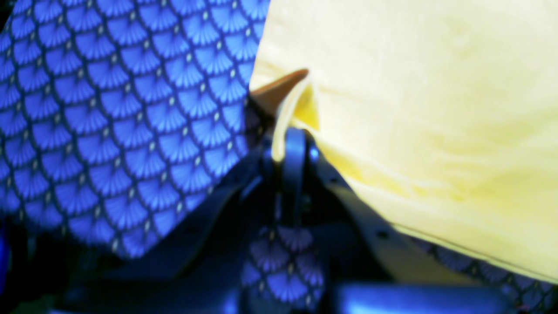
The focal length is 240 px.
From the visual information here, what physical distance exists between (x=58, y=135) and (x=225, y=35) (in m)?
0.157

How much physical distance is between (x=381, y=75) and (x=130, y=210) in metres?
0.231

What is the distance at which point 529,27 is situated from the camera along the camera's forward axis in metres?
0.211

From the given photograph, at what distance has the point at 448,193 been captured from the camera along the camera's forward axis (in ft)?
0.616

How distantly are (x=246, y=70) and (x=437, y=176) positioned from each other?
180 mm

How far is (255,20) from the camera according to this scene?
0.209m

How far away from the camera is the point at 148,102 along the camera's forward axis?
7.62 inches

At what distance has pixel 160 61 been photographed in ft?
0.652

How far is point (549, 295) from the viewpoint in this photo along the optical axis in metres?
0.196

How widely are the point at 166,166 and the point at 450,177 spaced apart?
8.98 inches

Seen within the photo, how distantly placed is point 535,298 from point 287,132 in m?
0.266

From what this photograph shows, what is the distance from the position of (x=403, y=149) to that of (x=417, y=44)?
0.312 ft

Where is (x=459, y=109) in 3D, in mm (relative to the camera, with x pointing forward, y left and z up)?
(193, -144, 41)

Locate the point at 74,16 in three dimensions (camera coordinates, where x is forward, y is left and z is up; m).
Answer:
(0.197, 0.178, 0.121)

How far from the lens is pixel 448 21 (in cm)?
20.5

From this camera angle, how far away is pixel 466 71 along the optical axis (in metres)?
0.198

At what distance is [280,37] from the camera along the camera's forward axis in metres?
0.209

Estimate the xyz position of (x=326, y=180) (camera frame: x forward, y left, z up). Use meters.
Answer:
(0.089, -0.016, -0.008)
